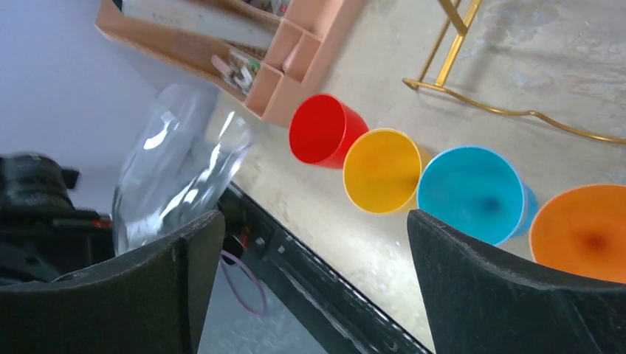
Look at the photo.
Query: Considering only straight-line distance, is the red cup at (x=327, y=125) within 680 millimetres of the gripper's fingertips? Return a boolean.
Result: true
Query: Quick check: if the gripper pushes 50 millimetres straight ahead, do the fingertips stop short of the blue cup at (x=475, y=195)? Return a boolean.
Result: true
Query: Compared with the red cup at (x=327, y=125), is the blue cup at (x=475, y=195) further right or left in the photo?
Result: right
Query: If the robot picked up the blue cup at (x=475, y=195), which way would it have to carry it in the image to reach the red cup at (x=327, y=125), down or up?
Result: up
